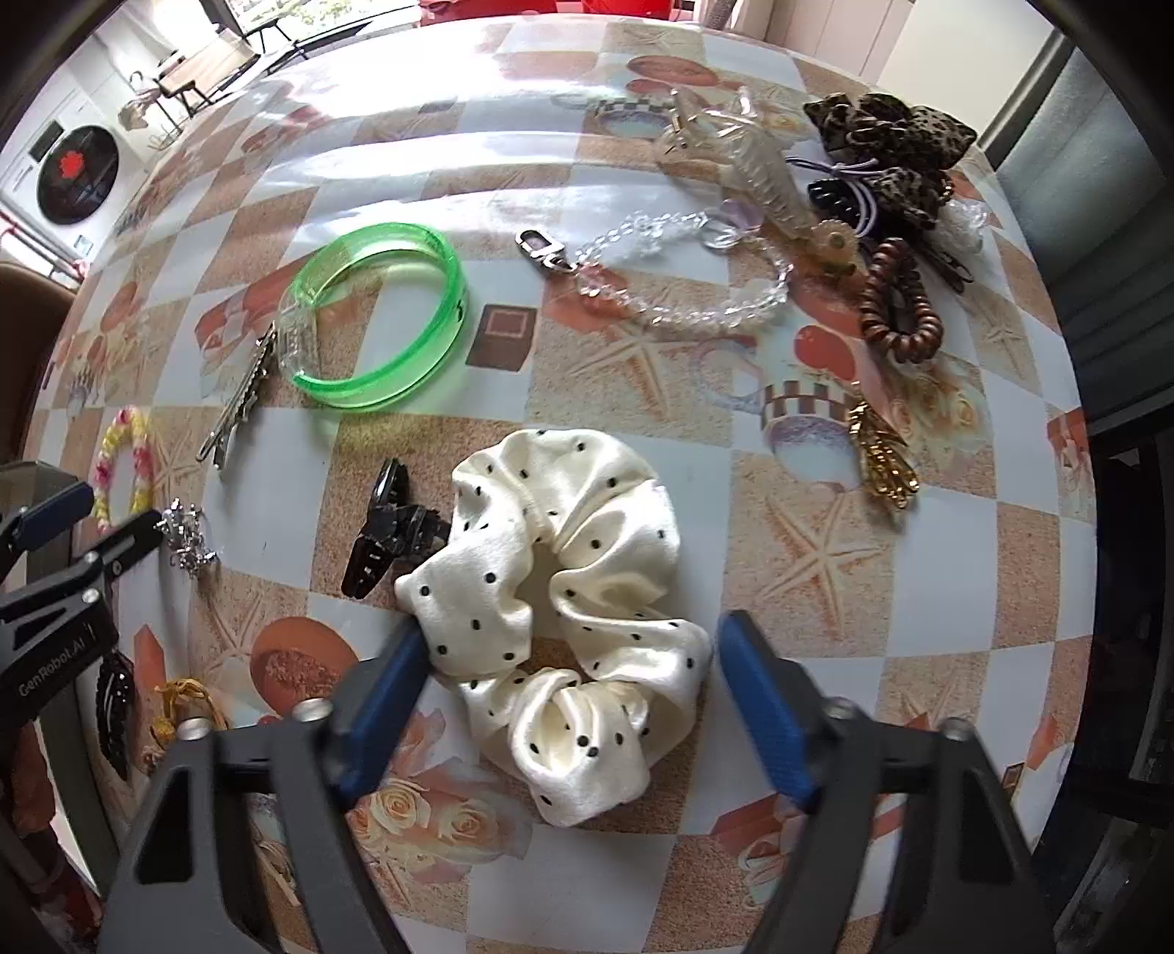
**What's the minimum gripper opening that fits around the scrunchie at column 580, row 740?
A) 6.2 cm B) 8.8 cm C) 17.7 cm D) 12.5 cm**
A

